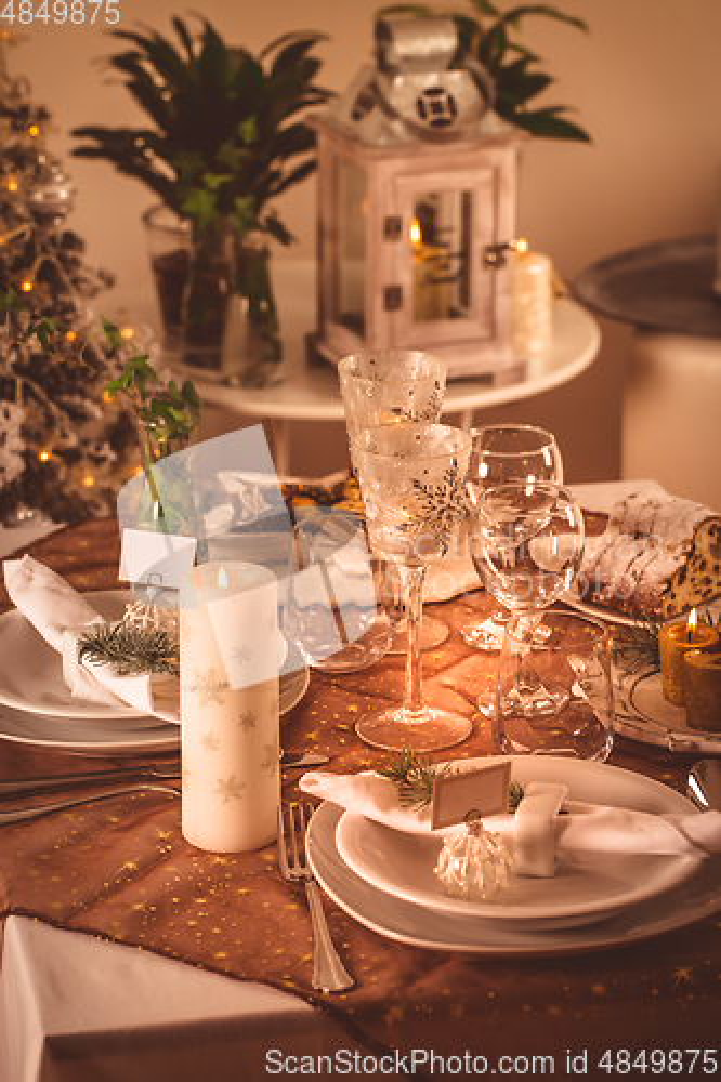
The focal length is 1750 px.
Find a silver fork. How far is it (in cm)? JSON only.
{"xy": [304, 875], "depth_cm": 111.6}
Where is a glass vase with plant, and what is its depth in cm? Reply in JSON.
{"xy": [217, 165], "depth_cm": 235.4}
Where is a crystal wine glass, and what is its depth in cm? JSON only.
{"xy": [414, 542], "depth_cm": 125.2}
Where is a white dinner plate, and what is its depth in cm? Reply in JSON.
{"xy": [527, 894], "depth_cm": 107.2}
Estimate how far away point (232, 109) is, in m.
2.36
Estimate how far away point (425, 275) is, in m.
2.35
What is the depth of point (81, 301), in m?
2.30
